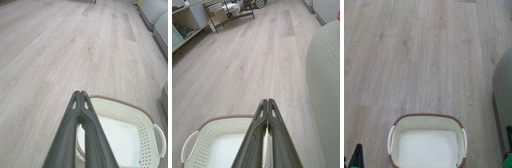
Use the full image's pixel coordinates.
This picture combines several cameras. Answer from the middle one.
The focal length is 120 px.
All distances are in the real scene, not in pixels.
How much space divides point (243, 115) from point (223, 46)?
1.357 metres

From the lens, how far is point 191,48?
78.38 inches

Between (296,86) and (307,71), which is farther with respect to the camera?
(296,86)

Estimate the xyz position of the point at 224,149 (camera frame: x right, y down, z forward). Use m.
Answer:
(-0.132, 0.279, 0.506)

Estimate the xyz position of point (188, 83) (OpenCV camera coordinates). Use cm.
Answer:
(-63.8, -0.7, 117.3)

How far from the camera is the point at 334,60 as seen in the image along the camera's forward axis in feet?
0.902

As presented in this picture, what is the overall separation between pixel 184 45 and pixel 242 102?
6.958 ft

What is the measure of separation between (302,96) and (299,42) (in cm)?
67.5

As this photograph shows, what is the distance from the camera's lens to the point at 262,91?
30.26 inches

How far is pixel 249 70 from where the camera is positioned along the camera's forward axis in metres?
0.997

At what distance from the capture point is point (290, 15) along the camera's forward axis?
1.780 meters

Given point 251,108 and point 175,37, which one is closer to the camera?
point 251,108

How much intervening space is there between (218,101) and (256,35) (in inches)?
43.49

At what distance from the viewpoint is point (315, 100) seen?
357 millimetres

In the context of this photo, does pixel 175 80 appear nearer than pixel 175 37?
Yes

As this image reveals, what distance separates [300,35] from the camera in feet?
3.909

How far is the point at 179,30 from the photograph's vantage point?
79.15 inches
